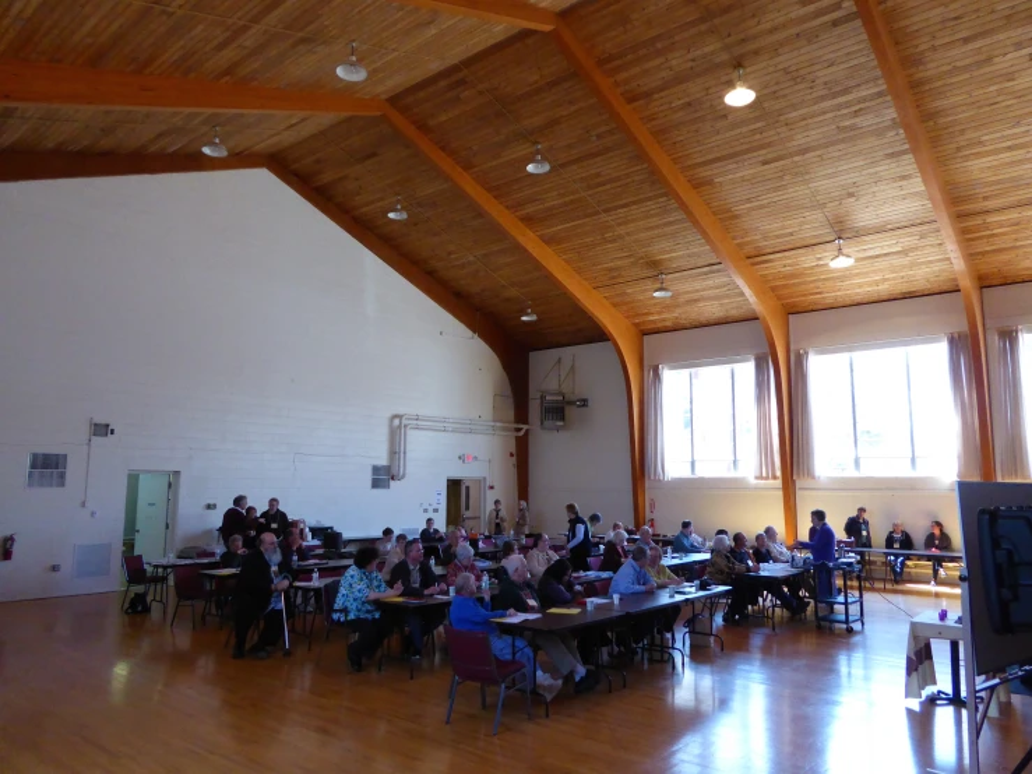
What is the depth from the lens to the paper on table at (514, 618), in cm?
559.4
